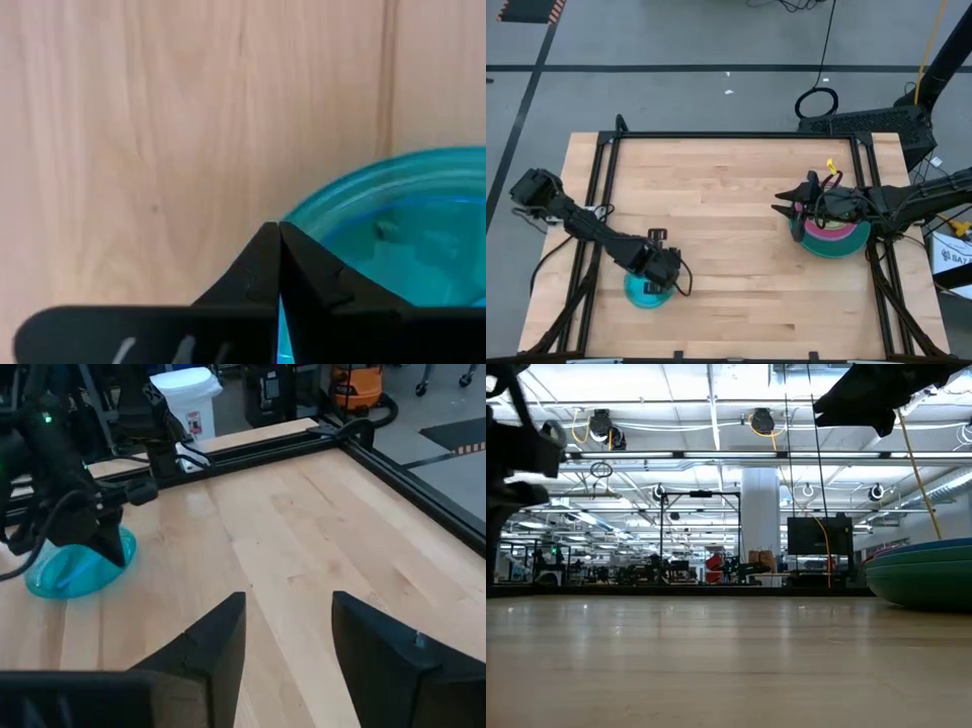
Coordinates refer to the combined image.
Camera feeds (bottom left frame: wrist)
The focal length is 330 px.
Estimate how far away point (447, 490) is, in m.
2.028
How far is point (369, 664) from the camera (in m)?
0.078
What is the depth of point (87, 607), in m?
0.416
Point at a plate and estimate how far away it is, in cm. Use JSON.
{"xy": [82, 566], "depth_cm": 44.9}
